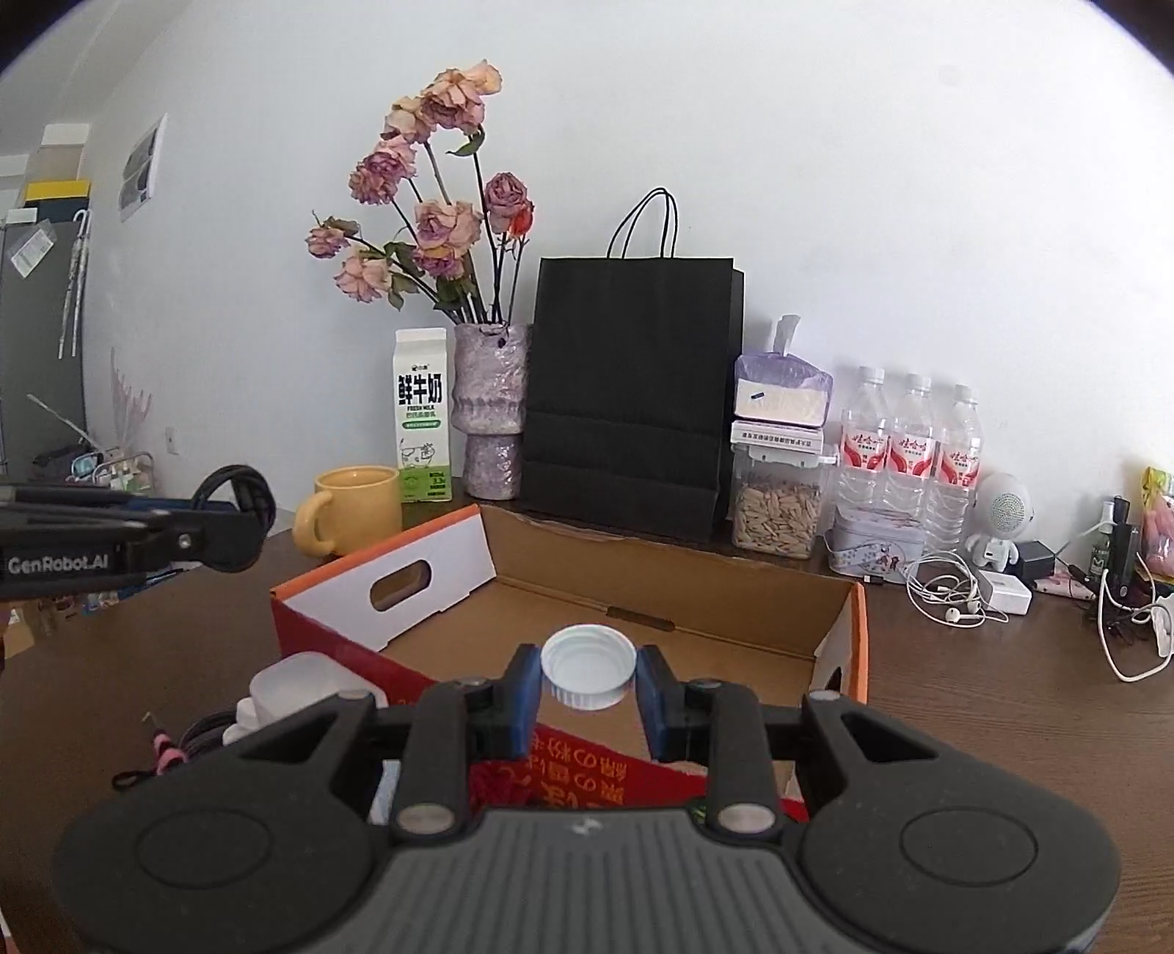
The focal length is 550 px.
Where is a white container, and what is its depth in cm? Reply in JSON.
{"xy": [309, 687], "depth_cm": 20.3}
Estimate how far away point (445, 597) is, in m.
0.439
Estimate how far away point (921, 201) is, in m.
0.496
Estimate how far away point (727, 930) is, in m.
0.039
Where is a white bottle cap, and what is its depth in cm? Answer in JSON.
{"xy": [588, 665], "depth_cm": 13.2}
